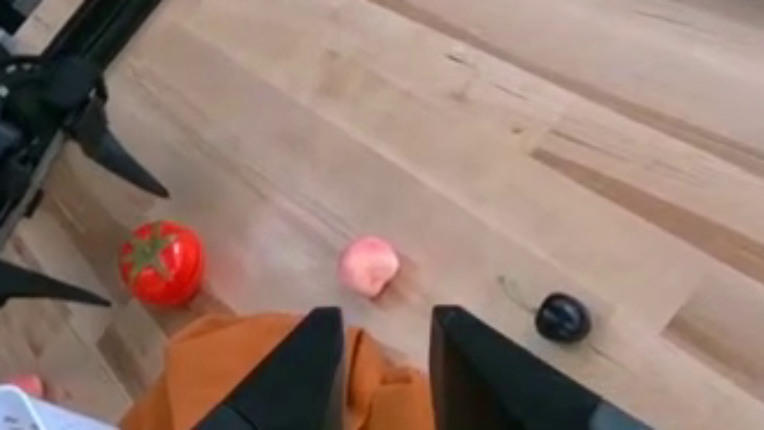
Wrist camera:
Q: Suppose this picture is shown in an ordinary, unmirrored preview. Does the tomato at x=161, y=256 appear on the left or right side of the small pink fruit at x=368, y=261?
A: left
Q: To tow the small pink fruit at x=368, y=261 over to the tomato at x=161, y=256, which way should the robot drag it, left or right?
A: left
